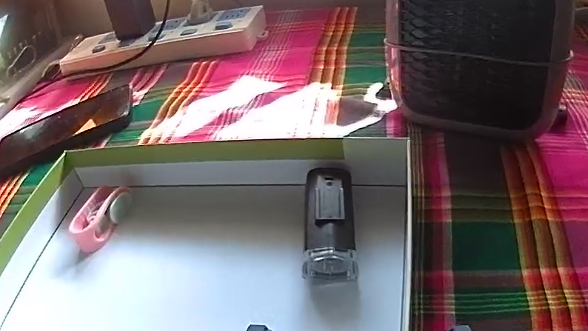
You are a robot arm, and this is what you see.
1. Measuring horizontal pixel position from the image's left edge, is the pink clip nearer to that edge than the black flashlight?
yes
2. Viewing this image upside down (turned, not mirrored), which side of the pink clip is the black flashlight on, left or right?
left
